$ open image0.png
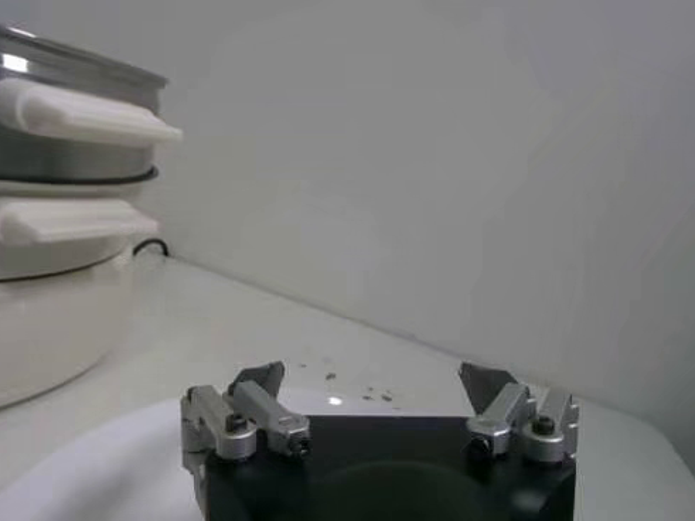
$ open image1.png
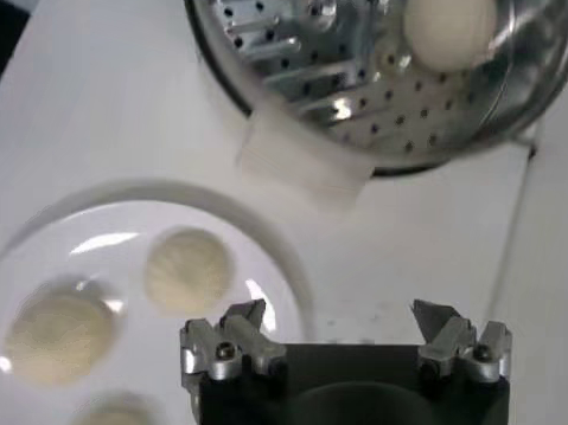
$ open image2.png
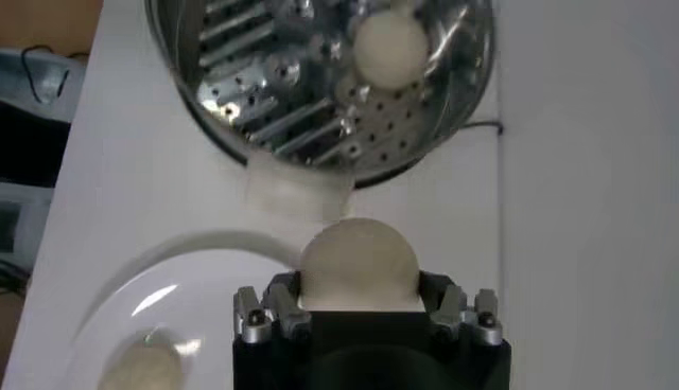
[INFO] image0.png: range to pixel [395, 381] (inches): 17.5
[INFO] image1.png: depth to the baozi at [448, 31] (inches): 11.6
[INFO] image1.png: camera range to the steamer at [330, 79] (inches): 12.2
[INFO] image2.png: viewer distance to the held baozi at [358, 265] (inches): 8.9
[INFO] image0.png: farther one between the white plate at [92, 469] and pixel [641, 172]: pixel [641, 172]
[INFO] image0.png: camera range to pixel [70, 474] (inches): 8.7
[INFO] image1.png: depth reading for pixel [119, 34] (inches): 16.8
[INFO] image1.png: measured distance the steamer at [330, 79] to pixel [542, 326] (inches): 17.2
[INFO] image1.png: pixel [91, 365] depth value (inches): 14.8
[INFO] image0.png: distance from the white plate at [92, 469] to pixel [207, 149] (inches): 17.8
